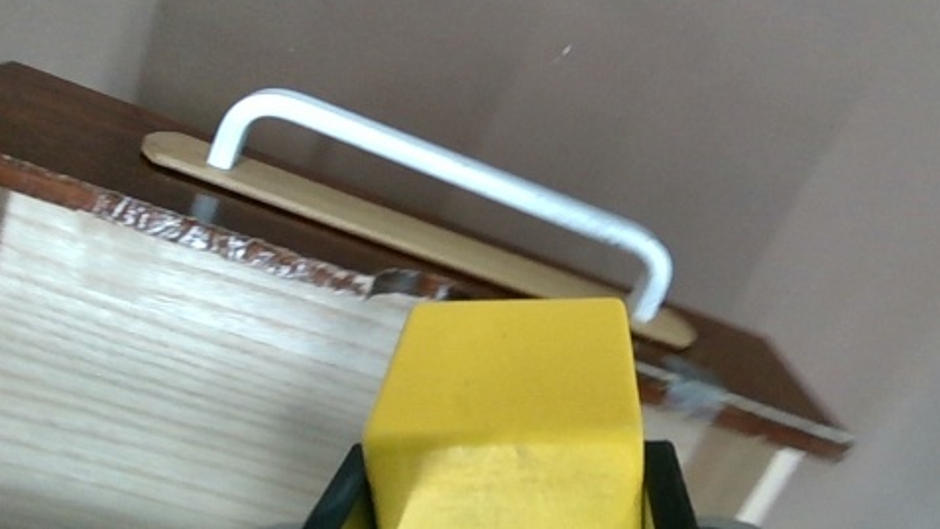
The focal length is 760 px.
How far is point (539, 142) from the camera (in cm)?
40.7
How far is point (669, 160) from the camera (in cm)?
42.0
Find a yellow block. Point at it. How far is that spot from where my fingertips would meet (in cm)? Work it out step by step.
Where the fingertips would meet: pixel (511, 478), depth ≈ 16.4 cm
Yellow block: pixel (506, 429), depth ≈ 13.2 cm
Forward = object depth - fingertip depth = 13.2 - 16.4 = -3.2 cm
Right of the fingertips ≈ 0.1 cm
Down from the fingertips ≈ -2.0 cm
Straight-line distance = √(forward² + right² + down²) = √((-3.2)² + 0.1² + (-2.0)²) = 3.8 cm
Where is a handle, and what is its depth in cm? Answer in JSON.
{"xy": [366, 134], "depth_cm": 24.9}
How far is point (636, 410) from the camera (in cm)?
13.8
